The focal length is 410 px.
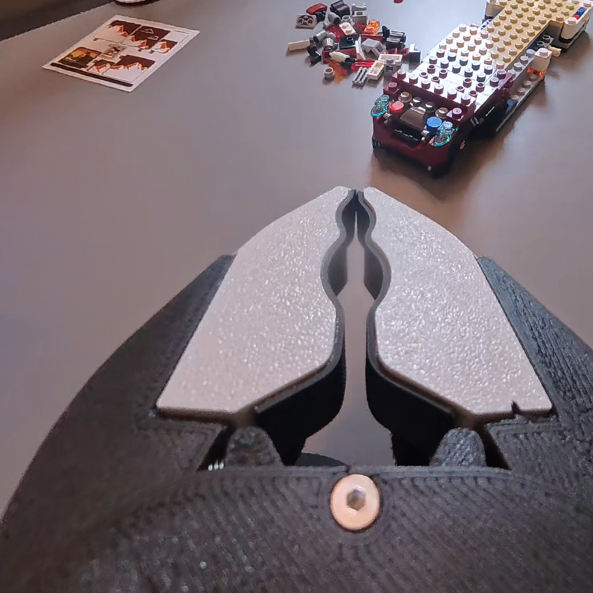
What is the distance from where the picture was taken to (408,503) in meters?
0.054

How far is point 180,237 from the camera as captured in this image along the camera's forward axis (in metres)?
0.231

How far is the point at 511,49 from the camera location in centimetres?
21.0

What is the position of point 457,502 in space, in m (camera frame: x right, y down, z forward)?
(0.020, 0.024, 0.053)

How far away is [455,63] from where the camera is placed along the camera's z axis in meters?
0.206

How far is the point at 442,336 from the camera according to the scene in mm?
76

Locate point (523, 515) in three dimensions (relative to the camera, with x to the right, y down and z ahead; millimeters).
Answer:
(28, 25, 51)

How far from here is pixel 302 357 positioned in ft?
0.250

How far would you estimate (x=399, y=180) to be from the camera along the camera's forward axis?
21.5cm

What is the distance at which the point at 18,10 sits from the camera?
399 millimetres

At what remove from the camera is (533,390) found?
6.6cm

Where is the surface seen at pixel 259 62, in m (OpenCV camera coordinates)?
(-0.025, -0.176, 0.288)
